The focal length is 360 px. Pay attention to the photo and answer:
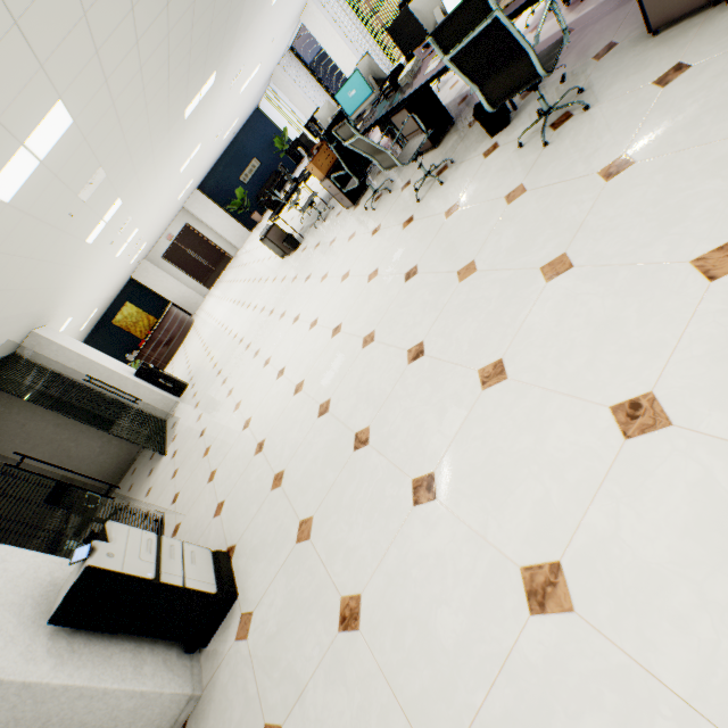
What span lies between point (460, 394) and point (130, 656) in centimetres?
275

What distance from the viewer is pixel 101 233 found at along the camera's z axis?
7035 mm

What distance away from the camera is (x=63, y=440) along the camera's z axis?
7.96 meters

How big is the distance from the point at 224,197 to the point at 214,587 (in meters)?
18.9

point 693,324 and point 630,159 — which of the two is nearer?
point 693,324

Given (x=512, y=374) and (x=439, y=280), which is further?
(x=439, y=280)

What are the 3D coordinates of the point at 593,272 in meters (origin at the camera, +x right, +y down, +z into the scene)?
(1.22, -0.49, 1.94)

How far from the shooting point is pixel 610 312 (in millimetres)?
1746

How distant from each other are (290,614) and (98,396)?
7.65m

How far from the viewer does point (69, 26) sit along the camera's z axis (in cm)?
258

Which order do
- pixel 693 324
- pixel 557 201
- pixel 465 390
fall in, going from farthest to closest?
pixel 557 201
pixel 465 390
pixel 693 324

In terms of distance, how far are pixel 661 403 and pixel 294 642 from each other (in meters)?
2.23

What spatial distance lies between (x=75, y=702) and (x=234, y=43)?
9.18m

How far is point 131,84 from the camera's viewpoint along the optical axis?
13.3 feet

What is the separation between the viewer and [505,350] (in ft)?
6.88

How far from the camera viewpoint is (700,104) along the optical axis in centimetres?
201

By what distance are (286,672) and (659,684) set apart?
180 centimetres

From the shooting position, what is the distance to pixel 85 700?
2.12 metres

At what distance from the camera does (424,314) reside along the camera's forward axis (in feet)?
9.55

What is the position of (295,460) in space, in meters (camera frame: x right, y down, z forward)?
(-0.60, 0.84, 3.19)

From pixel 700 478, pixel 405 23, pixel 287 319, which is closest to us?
pixel 700 478

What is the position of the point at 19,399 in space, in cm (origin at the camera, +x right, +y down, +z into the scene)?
(-708, 74, 749)
